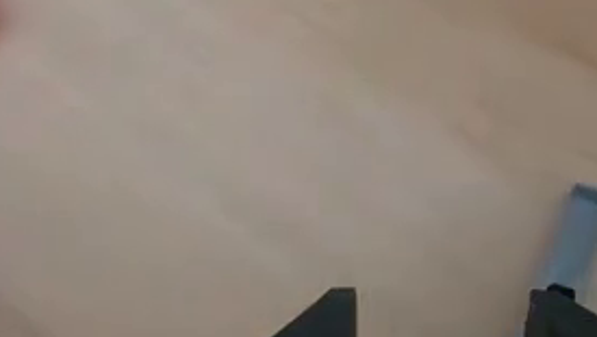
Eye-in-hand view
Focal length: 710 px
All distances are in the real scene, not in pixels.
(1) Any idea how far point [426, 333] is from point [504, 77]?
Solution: 51 millimetres.
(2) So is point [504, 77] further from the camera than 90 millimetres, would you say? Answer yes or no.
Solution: Yes.
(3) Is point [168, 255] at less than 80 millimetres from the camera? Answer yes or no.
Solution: No.
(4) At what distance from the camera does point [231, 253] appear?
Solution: 144 millimetres.
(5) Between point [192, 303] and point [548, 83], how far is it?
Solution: 83 millimetres.
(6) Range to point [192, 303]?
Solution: 145 millimetres.
